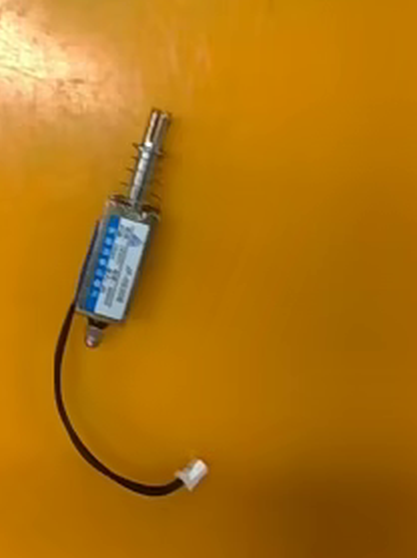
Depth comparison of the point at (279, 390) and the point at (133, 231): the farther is the point at (279, 390).
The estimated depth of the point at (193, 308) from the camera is 8.5 inches.
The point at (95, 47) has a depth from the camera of 7.8 inches.
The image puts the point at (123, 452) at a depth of 8.7 inches.
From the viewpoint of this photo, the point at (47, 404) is 8.5 inches away.
